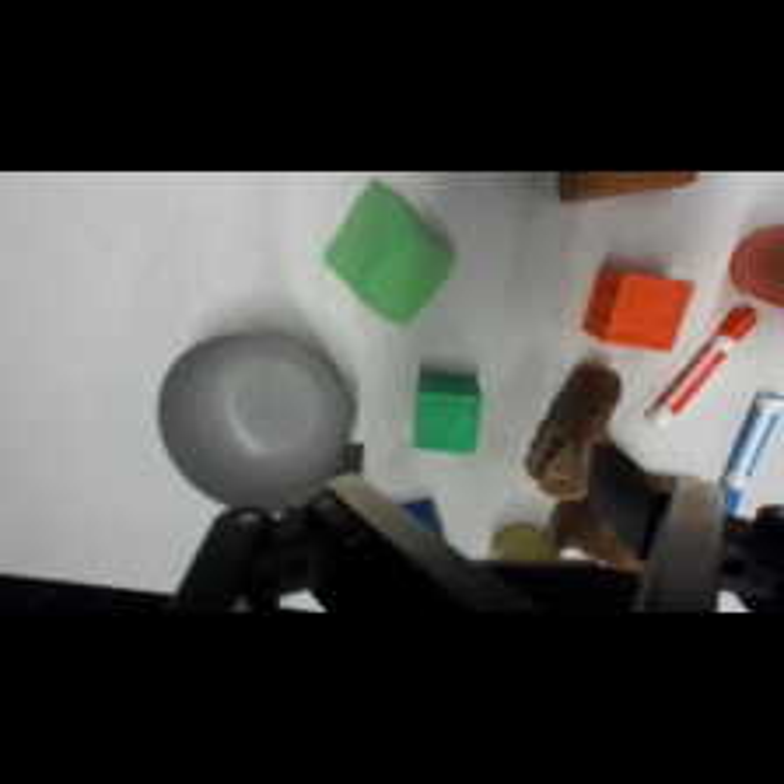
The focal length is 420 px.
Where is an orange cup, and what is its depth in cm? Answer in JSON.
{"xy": [757, 264], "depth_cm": 32.5}
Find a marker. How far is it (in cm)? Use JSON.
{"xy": [740, 323], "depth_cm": 36.4}
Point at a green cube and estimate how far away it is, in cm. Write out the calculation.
Location: (383, 250)
Edges: (346, 218), (434, 293)
Span in pixels = sqrt((434 - 346)^2 + (293 - 218)^2) = 116 px
Physical span ≈ 9.8 cm
Depth = focal length * physical span / span in pixels = 420 * 9.8 / 116 = 35.5 cm
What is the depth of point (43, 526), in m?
0.520
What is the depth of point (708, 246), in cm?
35.8
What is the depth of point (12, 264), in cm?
41.7
